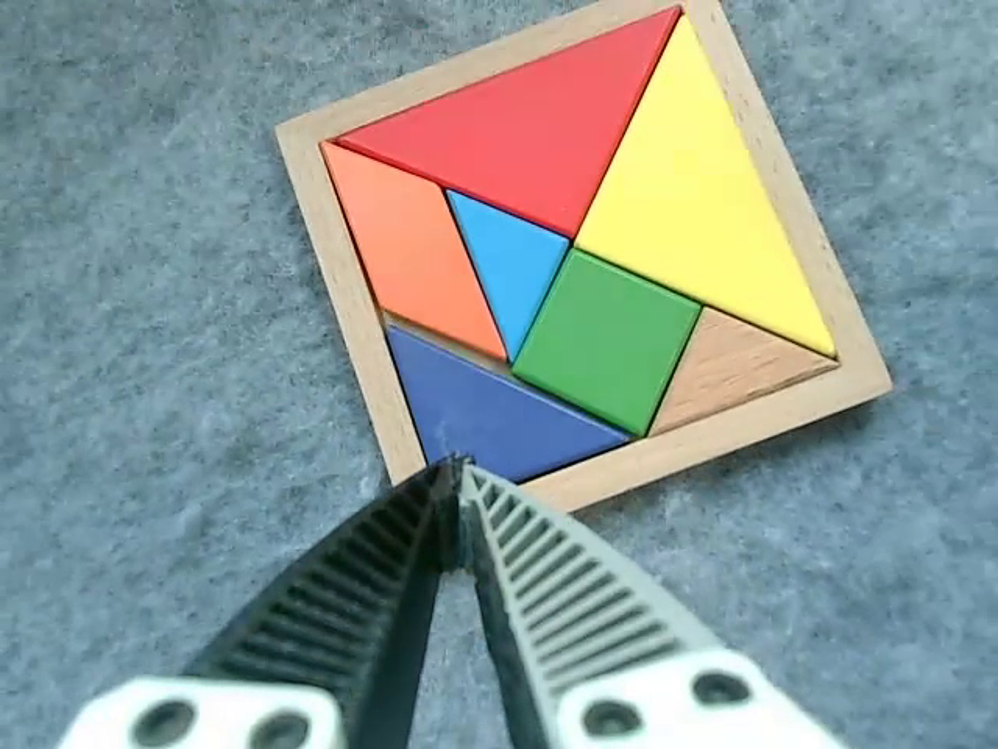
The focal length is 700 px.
### A mislabeled point sits on the orange parallelogram although it was supposed to mark the green square. Is the mistake an offset to the left or right?
Left

### To give the green square more sideways clearance from the orange parallelogram, which way should the green square be slid in the image, right or left?
Right

